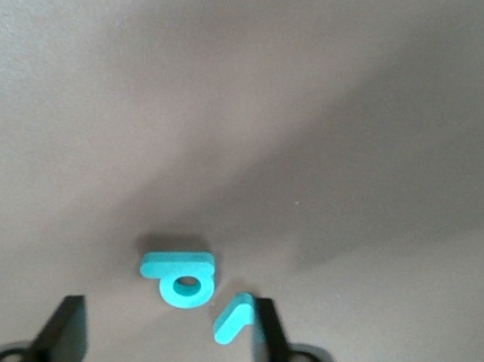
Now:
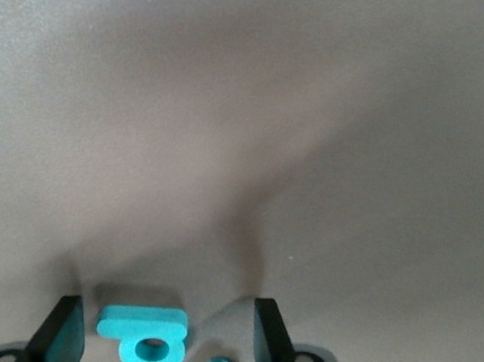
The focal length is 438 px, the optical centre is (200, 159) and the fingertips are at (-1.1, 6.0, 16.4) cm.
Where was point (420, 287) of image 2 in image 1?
[418, 227]
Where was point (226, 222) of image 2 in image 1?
[242, 178]
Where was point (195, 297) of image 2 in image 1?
[220, 241]
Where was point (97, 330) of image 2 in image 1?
[140, 272]
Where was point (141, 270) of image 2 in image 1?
[173, 220]
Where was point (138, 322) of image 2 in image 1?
[174, 263]
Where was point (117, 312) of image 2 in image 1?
[156, 257]
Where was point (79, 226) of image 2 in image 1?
[120, 187]
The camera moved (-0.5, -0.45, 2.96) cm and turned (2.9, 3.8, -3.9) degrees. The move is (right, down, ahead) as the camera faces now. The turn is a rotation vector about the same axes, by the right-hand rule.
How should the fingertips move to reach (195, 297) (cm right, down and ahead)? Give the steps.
Same point in image 1: (220, 241)
Lens distortion: small
Corrected for the turn = (220, 241) rotated by (-2.9, -3.8, 3.9) degrees = (185, 264)
Shift in y = 264 - 297 = -33 px
Pixels from centre = 264 - 159 = 105 px
Depth = (focal length * move down - pixels from centre * move ahead) / shift = (438 * (-0.45) - 105 * 2.96) / (-33) = (-197.1 - 310.8) / (-33) = -507.9 / (-33) = 15.4 cm
Right of the camera = (x - centre x) * depth / focal length = (195 - 200) * 15.4 / 438 = -0.2 cm
Down from the camera = (y - centre y) * depth / focal length = (297 - 159) * 15.4 / 438 = 4.9 cm
Offset = (right, down, depth) - fingertips = (-0.2, 4.9, 15.4) - (-1.1, 6.0, 16.4) = (0.9, -1.1, -1.0) cm
If I closed now, would that point be between the fingertips? maybe
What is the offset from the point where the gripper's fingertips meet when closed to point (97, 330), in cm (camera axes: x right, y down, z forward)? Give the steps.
Same point in image 1: (140, 272)
Lens distortion: small
Corrected for the turn = (140, 272) rotated by (-2.9, -3.8, 3.9) degrees = (100, 292)
Shift in y = 292 - 330 = -38 px
Pixels from centre = 292 - 159 = 133 px
Depth = (focal length * move down - pixels from centre * move ahead) / shift = (438 * (-0.45) - 133 * 2.96) / (-38) = (-197.1 - 393.68) / (-38) = -590.78 / (-38) = 15.5 cm
Right of the camera = (x - centre x) * depth / focal length = (97 - 200) * 15.5 / 438 = -3.6 cm
Down from the camera = (y - centre y) * depth / focal length = (330 - 159) * 15.5 / 438 = 6.1 cm
Offset = (right, down, depth) - fingertips = (-3.6, 6.1, 15.5) - (-1.1, 6.0, 16.4) = (-2.5, 0.1, -0.9) cm
If I closed now, would that point be between the fingertips? maybe
